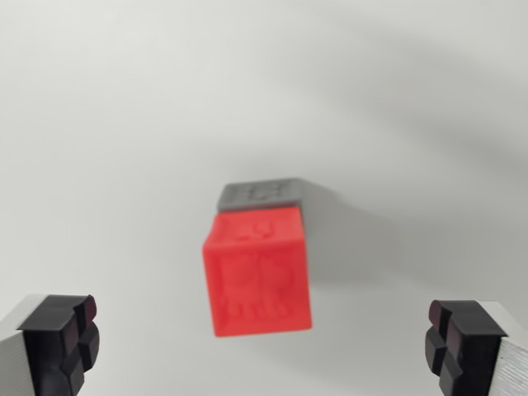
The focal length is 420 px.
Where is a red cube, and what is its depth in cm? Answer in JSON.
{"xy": [253, 247], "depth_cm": 21.4}
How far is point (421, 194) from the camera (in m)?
0.308
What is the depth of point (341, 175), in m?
0.305
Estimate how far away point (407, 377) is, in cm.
35.0
